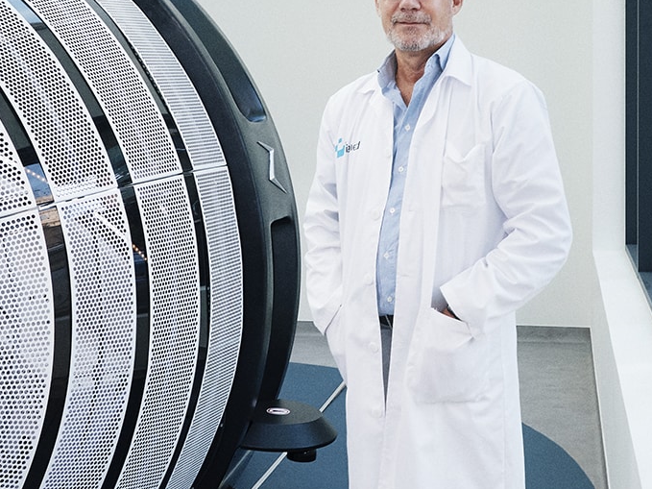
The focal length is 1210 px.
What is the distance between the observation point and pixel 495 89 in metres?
2.16

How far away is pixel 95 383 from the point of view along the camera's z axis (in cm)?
249

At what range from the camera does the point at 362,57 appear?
7.46m

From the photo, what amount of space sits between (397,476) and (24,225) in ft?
2.89

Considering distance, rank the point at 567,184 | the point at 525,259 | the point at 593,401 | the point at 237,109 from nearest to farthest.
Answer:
the point at 525,259 < the point at 237,109 < the point at 593,401 < the point at 567,184

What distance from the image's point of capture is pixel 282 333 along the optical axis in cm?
345

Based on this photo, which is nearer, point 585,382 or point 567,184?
point 585,382

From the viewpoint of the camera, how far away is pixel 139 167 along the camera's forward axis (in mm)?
2662

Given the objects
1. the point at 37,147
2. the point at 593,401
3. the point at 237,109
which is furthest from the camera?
the point at 593,401

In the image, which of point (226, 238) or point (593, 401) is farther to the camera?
point (593, 401)

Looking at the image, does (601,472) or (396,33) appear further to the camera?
(601,472)

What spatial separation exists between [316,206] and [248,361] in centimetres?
74

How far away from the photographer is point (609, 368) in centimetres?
377

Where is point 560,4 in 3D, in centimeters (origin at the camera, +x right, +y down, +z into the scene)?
(137, -139, 711)

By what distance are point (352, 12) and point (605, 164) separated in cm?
203

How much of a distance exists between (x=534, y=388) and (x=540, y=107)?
3.59 m

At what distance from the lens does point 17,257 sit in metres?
2.38

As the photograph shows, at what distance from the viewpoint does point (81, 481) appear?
2.54 m

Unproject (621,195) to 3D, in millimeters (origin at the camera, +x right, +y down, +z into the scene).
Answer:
(1556, -259, 6313)

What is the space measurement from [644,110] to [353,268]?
3.05 m

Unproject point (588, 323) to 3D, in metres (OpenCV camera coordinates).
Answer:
(1.57, 0.47, 7.15)

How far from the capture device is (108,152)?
260cm

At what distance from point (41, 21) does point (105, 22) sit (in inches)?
7.9
